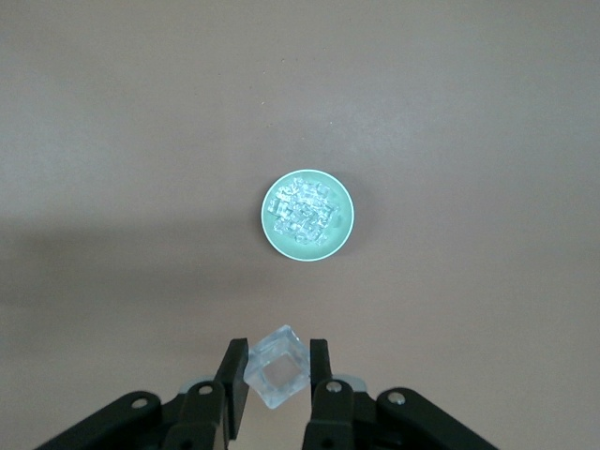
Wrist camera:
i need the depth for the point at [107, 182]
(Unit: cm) Around 57.3 centimetres.
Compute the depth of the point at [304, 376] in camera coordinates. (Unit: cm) The depth is 16.3 centimetres.
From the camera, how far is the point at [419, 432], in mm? I'd say 94 millimetres.
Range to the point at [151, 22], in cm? The camera is 53.5 centimetres from the point at [151, 22].
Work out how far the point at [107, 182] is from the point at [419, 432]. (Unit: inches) ~23.6 inches
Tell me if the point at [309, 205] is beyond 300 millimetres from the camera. yes
